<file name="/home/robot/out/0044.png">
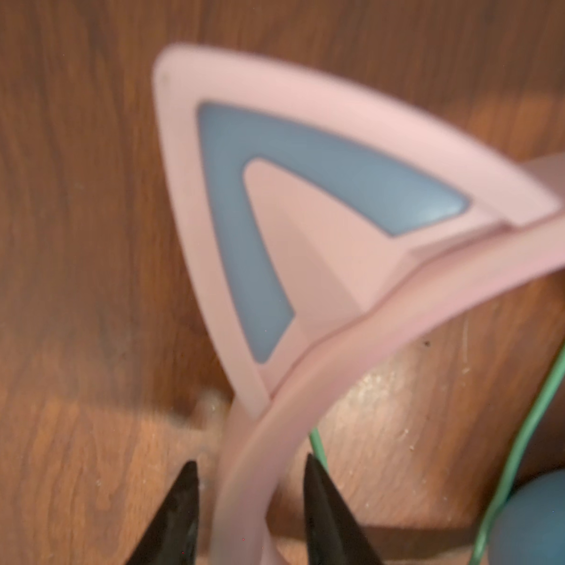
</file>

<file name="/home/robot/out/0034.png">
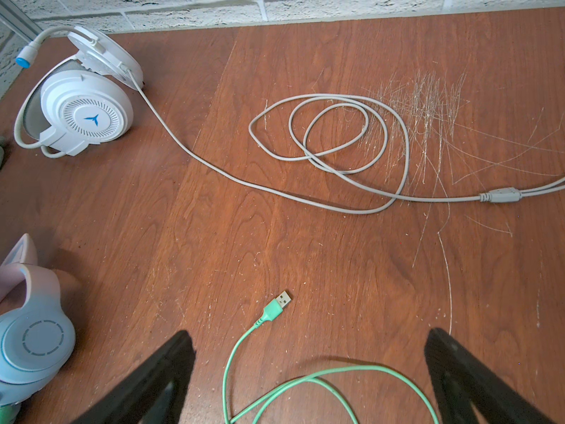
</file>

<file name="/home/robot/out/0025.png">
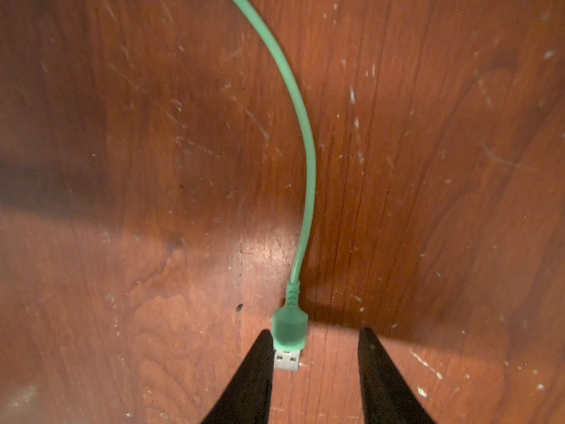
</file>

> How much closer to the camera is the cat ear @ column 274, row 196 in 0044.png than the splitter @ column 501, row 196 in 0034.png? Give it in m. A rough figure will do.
0.18
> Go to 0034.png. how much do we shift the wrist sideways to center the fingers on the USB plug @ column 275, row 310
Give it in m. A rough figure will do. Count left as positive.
0.03
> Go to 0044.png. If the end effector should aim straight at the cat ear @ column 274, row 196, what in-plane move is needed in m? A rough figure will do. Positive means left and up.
0.00, 0.08
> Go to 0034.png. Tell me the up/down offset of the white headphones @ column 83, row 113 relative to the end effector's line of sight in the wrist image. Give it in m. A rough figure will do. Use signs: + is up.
0.05
